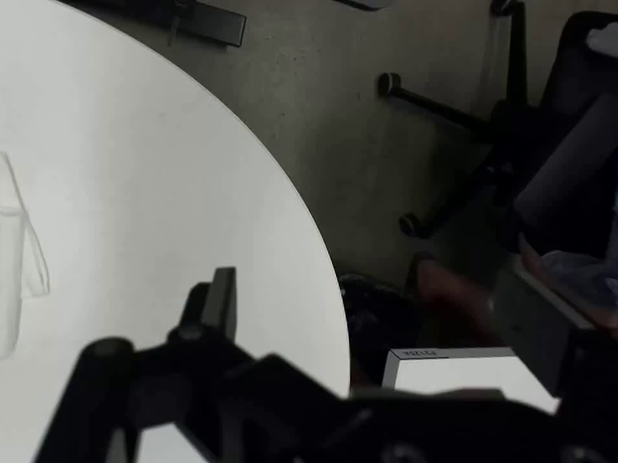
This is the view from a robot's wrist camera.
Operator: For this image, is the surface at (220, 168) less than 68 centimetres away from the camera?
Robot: yes
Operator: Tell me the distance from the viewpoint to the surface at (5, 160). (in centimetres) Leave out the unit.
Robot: 40.3
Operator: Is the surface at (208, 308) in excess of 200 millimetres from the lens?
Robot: no
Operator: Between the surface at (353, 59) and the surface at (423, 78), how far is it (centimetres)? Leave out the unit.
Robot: 20.8
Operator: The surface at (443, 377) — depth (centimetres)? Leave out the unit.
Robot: 61.5
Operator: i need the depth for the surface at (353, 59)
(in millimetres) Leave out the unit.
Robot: 1212
